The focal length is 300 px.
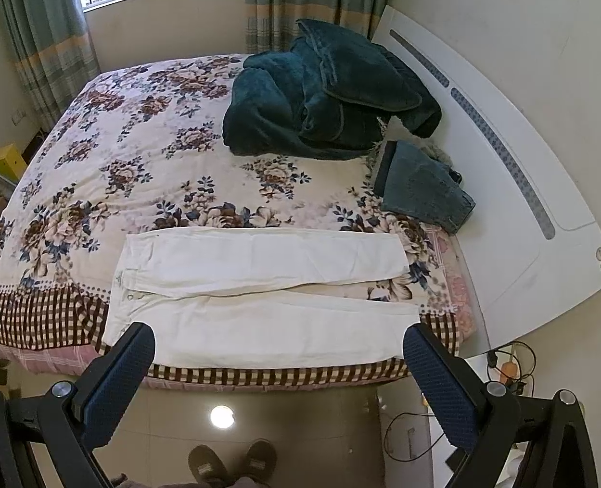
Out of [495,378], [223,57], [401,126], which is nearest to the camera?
[495,378]

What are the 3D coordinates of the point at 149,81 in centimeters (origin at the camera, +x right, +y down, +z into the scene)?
(-85.6, -94.4, 135.7)

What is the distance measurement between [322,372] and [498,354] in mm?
588

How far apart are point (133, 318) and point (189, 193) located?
46.5cm

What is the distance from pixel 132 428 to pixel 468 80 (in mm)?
1889

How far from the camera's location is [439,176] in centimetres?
88.8

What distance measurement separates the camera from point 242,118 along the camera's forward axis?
0.990 meters

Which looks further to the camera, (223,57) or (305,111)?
(223,57)

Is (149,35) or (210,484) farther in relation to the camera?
(149,35)

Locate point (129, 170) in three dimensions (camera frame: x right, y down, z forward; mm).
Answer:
(-655, -283, 976)

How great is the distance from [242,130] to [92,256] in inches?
26.97

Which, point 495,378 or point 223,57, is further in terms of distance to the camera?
point 223,57

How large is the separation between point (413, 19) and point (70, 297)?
6.420 ft

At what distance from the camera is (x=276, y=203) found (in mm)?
967

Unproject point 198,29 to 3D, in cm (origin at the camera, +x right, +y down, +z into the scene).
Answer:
(-68.0, -147.9, 155.2)

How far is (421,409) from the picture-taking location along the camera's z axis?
796 millimetres

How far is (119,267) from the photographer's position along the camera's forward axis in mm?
765

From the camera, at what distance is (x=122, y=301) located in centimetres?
70.6

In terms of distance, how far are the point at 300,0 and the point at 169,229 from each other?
1.639 meters

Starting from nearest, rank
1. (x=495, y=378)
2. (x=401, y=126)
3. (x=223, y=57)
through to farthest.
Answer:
1. (x=495, y=378)
2. (x=401, y=126)
3. (x=223, y=57)

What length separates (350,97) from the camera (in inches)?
38.09

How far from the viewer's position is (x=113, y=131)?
1099mm

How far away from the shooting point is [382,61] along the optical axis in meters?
1.052
